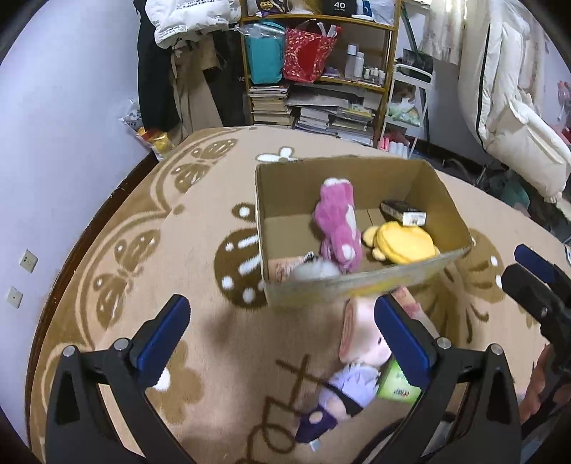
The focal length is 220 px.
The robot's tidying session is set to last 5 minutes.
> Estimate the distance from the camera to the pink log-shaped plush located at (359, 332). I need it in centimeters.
20
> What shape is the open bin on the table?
Rectangular box
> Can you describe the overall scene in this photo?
A room with pale walls has a table covered in a beige and brown patterned cloth, with an open bin and several soft-looking items on it. Behind the table is a wooden shelf stacked with papers, bags and bottles. Black gripper parts stick in from the lower left and right edges.
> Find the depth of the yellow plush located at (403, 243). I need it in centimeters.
25
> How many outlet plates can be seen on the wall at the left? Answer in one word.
Two
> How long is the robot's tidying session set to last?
The tidying session is set to last 5 minutes.
